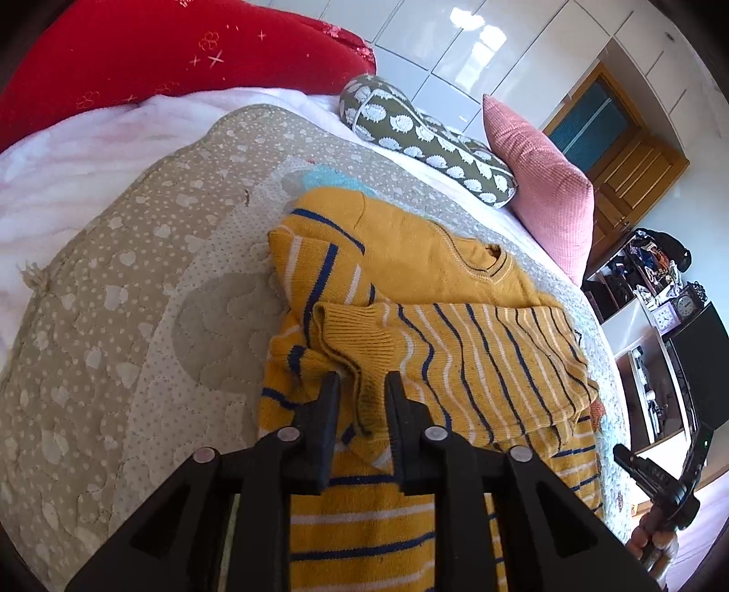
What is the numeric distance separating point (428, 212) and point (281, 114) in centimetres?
24.5

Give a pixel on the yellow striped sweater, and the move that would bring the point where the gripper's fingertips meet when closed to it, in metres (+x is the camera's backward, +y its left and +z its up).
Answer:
(478, 364), offset (-0.076, -0.093, -0.012)

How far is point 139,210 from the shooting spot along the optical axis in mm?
146

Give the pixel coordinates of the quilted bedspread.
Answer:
(136,318)

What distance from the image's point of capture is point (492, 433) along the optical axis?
0.171m

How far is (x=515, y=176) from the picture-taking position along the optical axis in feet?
1.634

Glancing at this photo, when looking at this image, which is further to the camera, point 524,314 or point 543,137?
point 543,137

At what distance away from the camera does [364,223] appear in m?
0.227

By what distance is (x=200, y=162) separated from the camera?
20.6cm

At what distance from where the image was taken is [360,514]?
0.366ft

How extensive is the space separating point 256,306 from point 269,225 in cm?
7.7

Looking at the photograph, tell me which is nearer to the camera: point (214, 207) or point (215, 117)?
point (214, 207)

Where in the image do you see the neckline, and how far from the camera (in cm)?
(483,264), 30.8 cm

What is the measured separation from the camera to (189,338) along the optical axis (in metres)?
0.134

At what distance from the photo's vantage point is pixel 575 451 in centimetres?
19.8

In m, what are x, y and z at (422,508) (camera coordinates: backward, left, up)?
(-0.121, -0.033, -0.110)

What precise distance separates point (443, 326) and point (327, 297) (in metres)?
0.107

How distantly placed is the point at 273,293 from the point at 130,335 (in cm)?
9.6

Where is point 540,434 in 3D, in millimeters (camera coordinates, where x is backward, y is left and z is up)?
(-188, -153, -110)

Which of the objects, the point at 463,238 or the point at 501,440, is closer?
the point at 501,440
